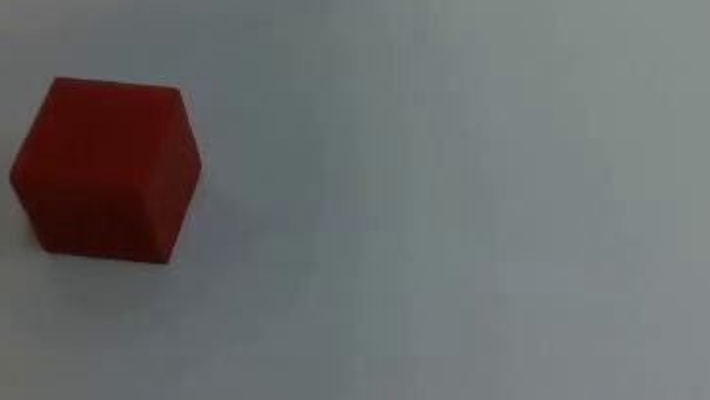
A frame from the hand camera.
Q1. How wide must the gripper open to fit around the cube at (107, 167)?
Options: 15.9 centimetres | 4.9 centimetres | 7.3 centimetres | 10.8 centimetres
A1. 7.3 centimetres

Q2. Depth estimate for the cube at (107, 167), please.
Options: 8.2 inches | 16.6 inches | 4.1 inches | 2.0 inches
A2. 16.6 inches

